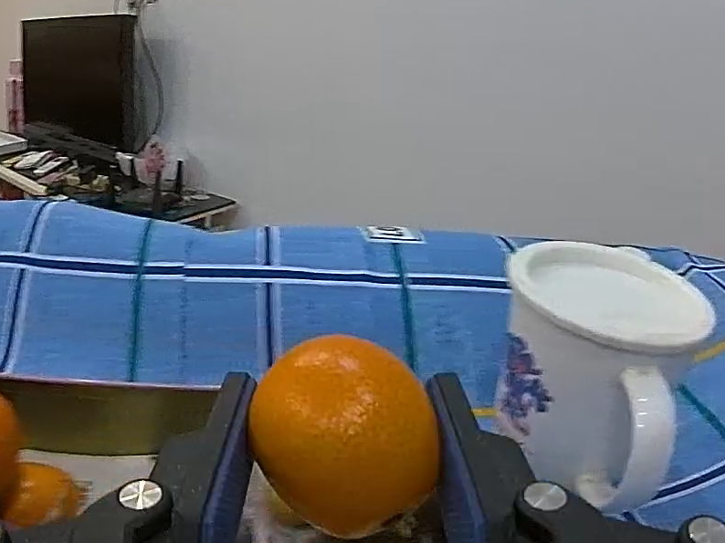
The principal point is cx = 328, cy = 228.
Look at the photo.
**Roughly where is the white flowered mug relative to the camera, in cm? Use x right, y down, z forward for the axes and give x, y, z.**
(10.1, 5.0, 19.9)

